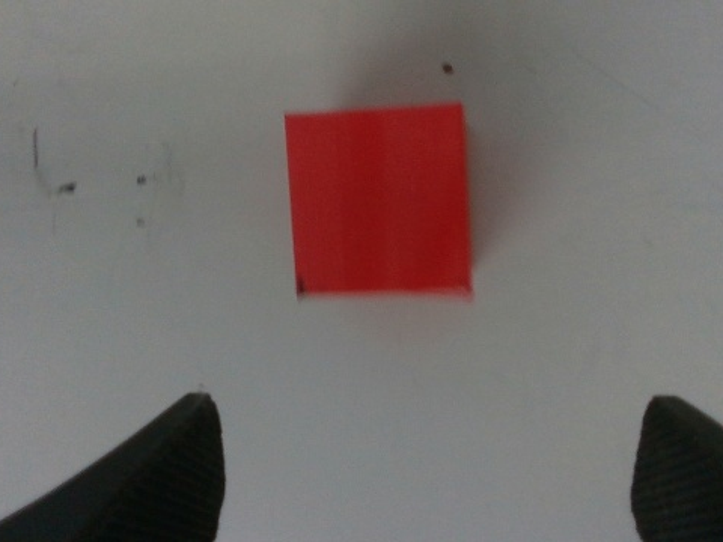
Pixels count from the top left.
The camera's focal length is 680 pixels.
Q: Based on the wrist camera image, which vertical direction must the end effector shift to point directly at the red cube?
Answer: Up.
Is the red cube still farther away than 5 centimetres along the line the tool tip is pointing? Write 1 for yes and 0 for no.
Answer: 1
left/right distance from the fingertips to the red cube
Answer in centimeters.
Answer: 0.9 centimetres to the left.
